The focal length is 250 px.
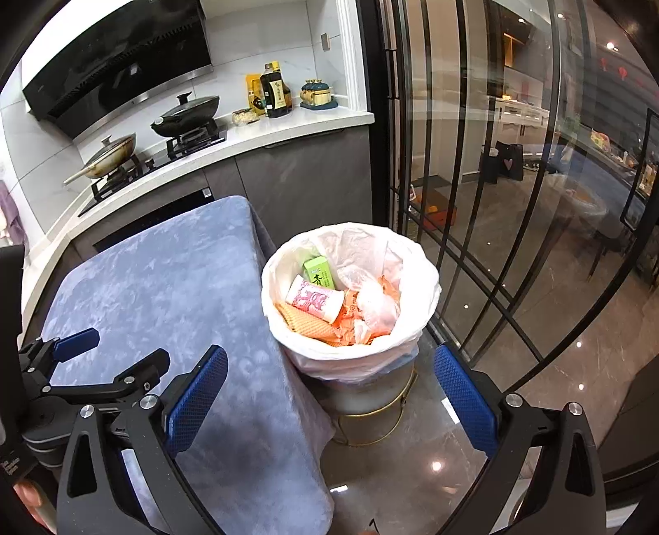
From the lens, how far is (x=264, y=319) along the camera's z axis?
32.6 cm

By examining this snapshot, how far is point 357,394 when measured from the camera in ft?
1.63

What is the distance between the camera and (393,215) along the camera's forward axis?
1209 millimetres

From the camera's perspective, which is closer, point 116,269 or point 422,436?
point 116,269

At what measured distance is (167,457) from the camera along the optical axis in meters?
0.04

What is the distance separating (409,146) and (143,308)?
875mm

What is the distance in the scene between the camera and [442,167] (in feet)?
2.20

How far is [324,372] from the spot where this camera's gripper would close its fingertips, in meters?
0.23

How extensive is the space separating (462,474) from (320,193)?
1.24 m

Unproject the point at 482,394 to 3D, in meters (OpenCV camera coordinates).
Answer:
(0.052, 0.040, 0.070)

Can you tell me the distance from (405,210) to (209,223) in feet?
2.39

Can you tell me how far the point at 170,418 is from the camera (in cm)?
6.1

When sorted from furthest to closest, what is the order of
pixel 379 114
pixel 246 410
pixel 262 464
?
1. pixel 379 114
2. pixel 246 410
3. pixel 262 464

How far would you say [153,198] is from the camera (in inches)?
28.87

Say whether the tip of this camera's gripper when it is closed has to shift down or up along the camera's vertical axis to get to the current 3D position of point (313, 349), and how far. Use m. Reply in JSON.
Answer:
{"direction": "down", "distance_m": 0.048}

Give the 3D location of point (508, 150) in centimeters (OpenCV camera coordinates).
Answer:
(39.4, -28.1, 41.5)

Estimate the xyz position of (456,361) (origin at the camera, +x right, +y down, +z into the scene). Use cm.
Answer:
(5.2, 3.5, 9.2)

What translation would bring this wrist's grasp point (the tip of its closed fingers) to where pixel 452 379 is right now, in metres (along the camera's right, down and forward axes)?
(0.049, 0.006, -0.038)

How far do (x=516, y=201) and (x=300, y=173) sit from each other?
73.0 cm

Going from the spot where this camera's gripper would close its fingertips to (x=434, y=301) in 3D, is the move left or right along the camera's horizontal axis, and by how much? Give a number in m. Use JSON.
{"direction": "right", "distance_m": 0.135}

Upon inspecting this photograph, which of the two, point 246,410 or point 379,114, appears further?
point 379,114

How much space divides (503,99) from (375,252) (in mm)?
460

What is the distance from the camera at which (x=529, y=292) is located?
502mm

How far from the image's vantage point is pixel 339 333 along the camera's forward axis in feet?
1.38

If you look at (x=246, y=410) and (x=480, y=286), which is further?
(x=480, y=286)

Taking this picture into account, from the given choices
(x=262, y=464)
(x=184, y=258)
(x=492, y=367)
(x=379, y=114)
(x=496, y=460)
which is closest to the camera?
(x=496, y=460)

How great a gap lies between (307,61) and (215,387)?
1518 mm
